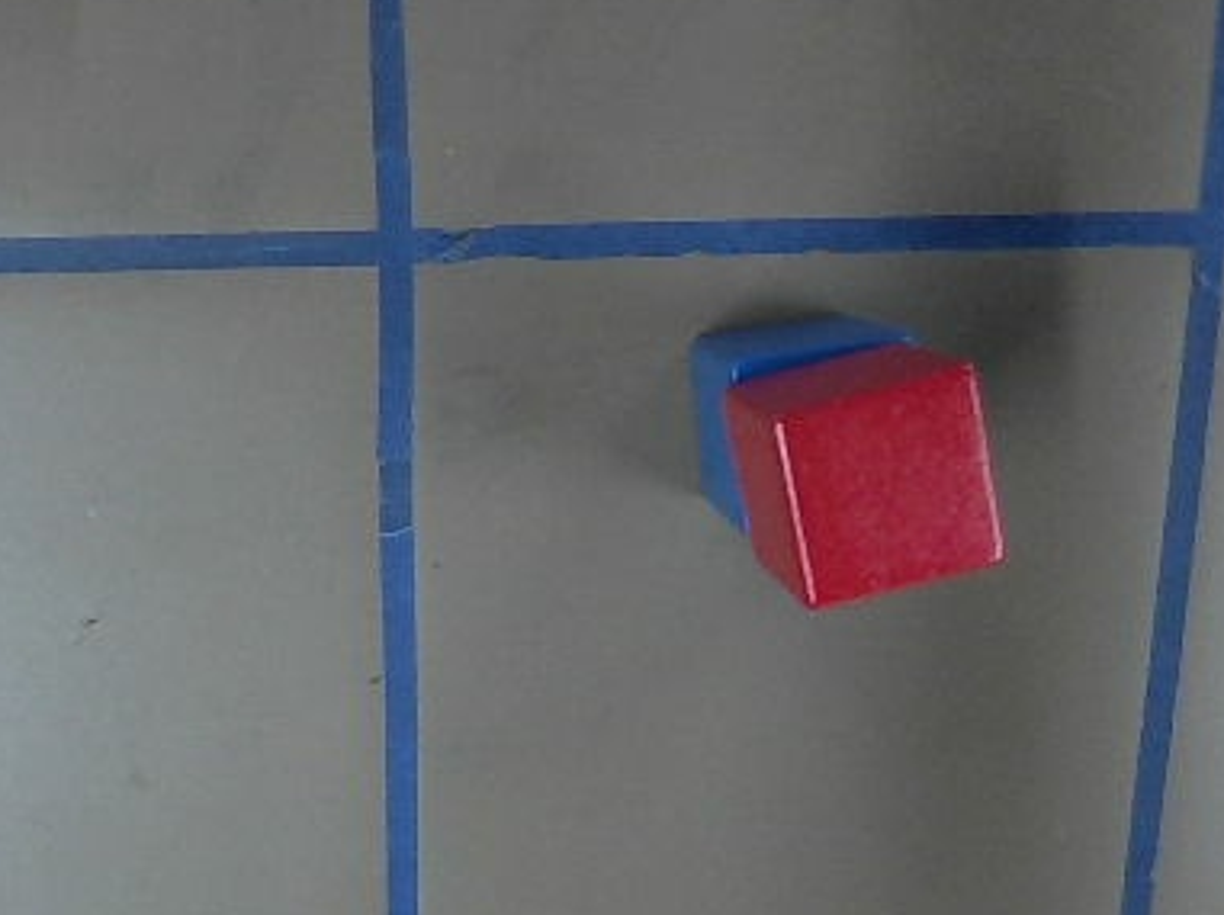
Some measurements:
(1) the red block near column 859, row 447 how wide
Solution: I'd estimate 5.9 centimeters.
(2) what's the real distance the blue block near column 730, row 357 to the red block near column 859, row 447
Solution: Roughly 6.0 centimeters in a straight line.
